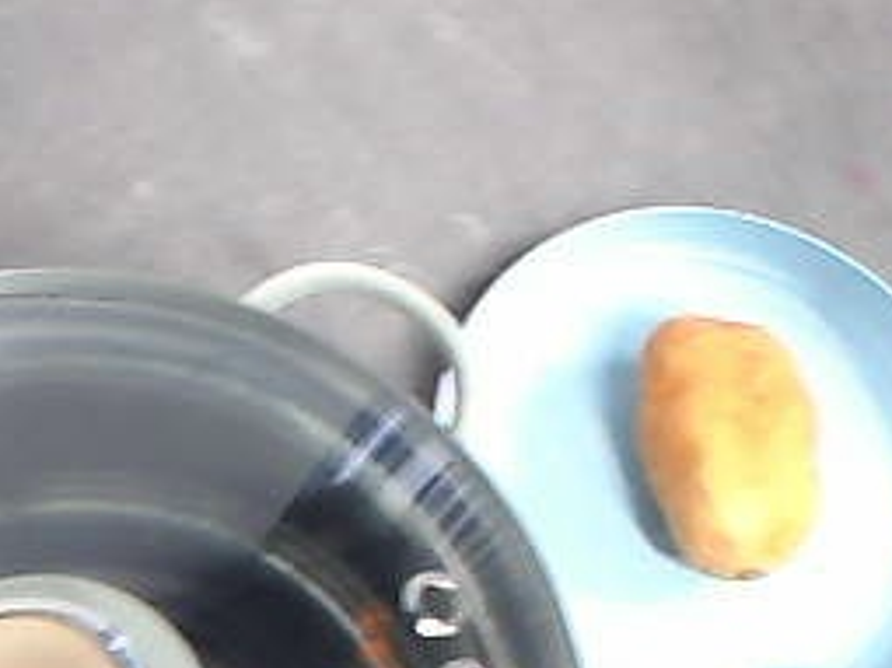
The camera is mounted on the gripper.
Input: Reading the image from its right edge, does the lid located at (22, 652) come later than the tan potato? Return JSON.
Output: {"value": "yes"}
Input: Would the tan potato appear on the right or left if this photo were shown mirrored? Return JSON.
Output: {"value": "left"}
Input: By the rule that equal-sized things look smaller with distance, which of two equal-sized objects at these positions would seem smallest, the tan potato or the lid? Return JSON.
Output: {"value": "the tan potato"}
